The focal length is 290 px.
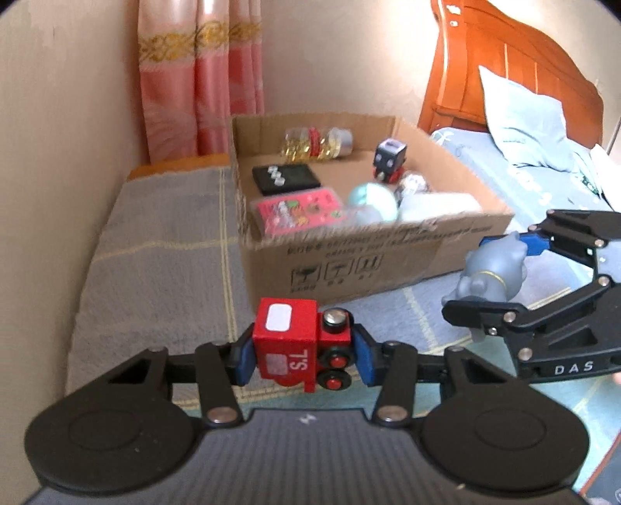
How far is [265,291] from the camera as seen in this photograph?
195 mm

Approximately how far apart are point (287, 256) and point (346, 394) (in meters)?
0.10

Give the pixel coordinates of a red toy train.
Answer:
(301, 342)

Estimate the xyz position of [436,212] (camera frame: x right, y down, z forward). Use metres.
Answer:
(0.117, -0.044, 0.240)

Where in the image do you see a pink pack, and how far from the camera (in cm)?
(299,210), 26.4 cm

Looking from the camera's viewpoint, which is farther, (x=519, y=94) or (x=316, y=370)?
(x=519, y=94)

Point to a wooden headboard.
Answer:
[505,47]

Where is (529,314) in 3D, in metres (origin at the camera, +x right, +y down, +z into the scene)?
(0.111, 0.027, 0.111)

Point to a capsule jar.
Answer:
[316, 144]

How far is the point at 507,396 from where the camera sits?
57 mm

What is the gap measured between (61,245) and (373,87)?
3.780ft

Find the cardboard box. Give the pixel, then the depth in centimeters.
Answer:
[349,260], 19.7 centimeters

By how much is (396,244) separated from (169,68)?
0.42m

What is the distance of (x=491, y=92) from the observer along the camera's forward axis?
31.88 inches

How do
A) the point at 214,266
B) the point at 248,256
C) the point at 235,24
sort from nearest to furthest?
the point at 248,256 < the point at 214,266 < the point at 235,24

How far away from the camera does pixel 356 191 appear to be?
0.28 meters

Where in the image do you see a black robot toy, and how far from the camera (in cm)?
(390, 161), 31.5 cm

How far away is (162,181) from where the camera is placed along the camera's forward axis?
0.33 m

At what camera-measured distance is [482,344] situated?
0.21m

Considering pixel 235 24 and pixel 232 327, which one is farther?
pixel 235 24

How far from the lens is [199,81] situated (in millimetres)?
385

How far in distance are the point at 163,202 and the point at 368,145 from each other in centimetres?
30.2

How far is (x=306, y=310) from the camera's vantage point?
12.9cm
